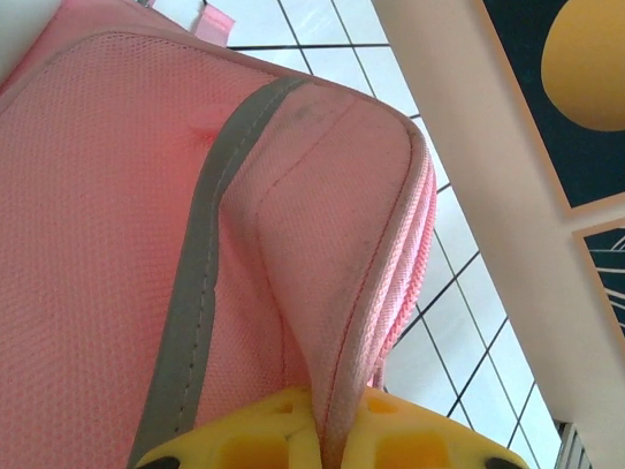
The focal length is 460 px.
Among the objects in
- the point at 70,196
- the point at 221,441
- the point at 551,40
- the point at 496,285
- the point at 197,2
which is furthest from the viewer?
the point at 496,285

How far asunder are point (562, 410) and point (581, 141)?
40.7 cm

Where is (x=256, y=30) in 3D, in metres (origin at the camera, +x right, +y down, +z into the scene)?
(-0.052, -0.186, 0.419)

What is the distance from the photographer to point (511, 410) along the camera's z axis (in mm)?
560

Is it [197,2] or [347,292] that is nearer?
[347,292]

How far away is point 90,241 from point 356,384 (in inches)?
3.80

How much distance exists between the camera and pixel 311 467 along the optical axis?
61 millimetres

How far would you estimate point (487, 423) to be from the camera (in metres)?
0.509

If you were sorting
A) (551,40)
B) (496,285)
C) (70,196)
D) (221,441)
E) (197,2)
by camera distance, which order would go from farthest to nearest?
1. (496,285)
2. (551,40)
3. (197,2)
4. (70,196)
5. (221,441)

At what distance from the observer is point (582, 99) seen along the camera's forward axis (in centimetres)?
55.6

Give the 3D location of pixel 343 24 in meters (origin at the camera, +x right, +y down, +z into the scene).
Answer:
(0.036, -0.245, 0.536)

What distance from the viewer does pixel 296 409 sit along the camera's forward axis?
0.259 feet

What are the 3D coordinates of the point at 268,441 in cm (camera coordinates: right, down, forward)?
(-0.7, 3.2, 7.0)

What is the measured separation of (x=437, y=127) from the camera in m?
0.662

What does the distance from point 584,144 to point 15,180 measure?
61.8 cm

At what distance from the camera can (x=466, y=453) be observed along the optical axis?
64mm

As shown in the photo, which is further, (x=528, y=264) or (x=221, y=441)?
(x=528, y=264)

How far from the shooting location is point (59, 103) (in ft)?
0.504

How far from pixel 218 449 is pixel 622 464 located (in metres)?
0.819

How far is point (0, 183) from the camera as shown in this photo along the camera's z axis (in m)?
0.139

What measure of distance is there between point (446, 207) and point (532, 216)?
0.140m

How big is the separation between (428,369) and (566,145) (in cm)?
34.9
